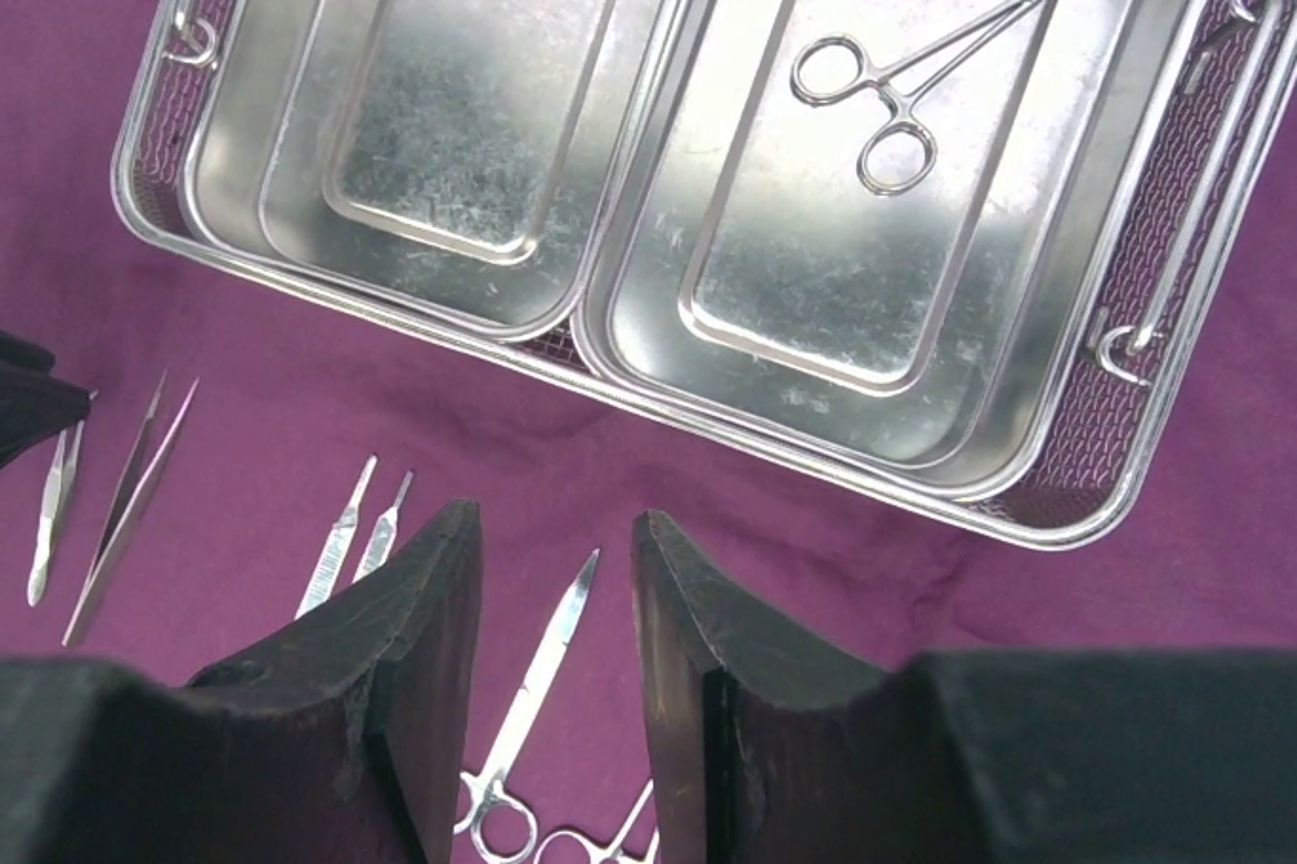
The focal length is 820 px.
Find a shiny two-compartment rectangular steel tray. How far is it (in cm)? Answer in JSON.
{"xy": [521, 156], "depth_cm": 32.8}
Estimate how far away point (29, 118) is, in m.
0.364
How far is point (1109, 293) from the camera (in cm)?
25.6
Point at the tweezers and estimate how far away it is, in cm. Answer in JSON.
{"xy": [133, 488], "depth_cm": 35.5}
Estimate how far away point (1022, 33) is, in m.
0.304
